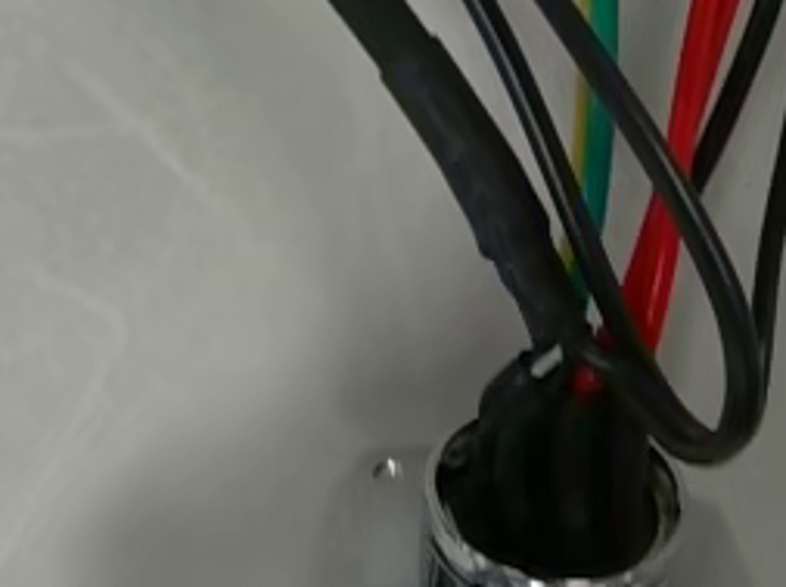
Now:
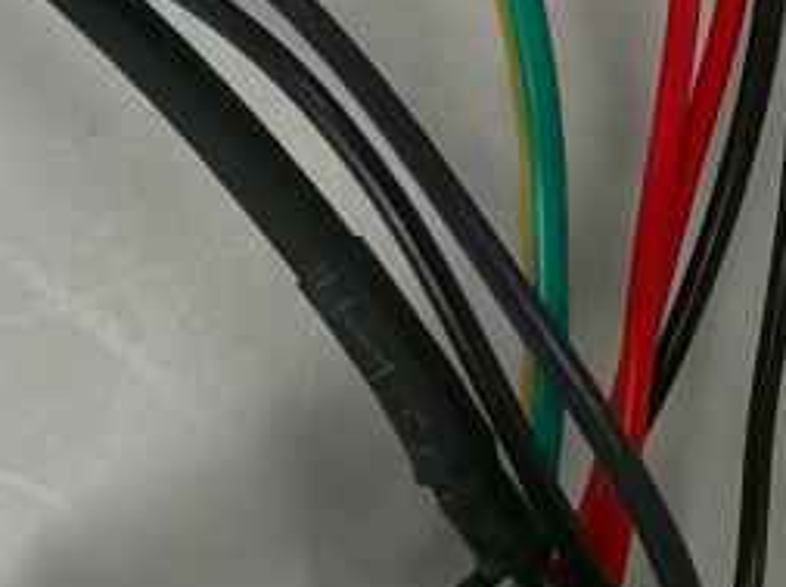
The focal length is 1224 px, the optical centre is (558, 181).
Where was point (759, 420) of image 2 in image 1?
[762, 269]
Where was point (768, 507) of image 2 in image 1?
[765, 351]
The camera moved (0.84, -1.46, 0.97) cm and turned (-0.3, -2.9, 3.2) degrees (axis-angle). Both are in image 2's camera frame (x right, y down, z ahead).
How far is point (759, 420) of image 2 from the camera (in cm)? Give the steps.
Match in image 1: (762, 269)
Lens distortion: small
With the camera's turn undone = (762, 269) rotated by (0.3, 2.9, -3.2) degrees = (831, 250)
Disparity in y = 250 − 420 = -170 px
Pixels from centre = 250 − 181 = 69 px
Depth = (focal length × move down − pixels from centre × move ahead) ÷ disparity = (1224 × (-1.46) − 69 × 0.97) ÷ (-170) = (-1787.04 − 66.93) ÷ (-170) = -1853.97 ÷ (-170) = 10.9 cm
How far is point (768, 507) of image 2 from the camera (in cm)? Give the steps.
Match in image 1: (765, 351)
Lens distortion: small
With the camera's turn undone = (765, 351) rotated by (0.3, 2.9, -3.2) degrees = (838, 332)
Disparity in y = 332 − 507 = -175 px
Pixels from centre = 332 − 181 = 151 px
Depth = (focal length × move down − pixels from centre × move ahead) ÷ disparity = (1224 × (-1.46) − 151 × 0.97) ÷ (-175) = (-1787.04 − 146.47) ÷ (-175) = -1933.51 ÷ (-175) = 11.0 cm
